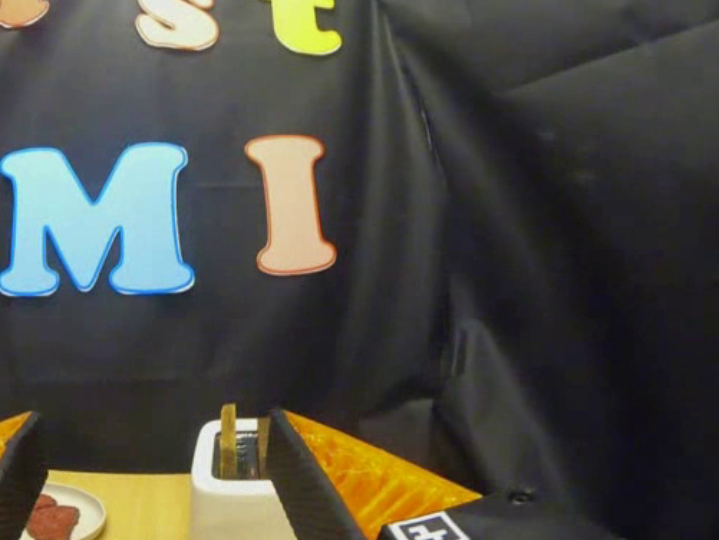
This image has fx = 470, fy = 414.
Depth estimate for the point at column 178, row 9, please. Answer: about 828 mm
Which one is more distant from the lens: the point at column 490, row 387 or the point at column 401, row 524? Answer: the point at column 490, row 387
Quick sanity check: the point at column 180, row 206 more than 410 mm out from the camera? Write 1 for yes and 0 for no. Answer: 1
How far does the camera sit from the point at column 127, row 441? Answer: about 689 mm
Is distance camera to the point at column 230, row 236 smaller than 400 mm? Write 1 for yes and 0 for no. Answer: 0
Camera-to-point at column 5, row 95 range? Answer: about 603 mm
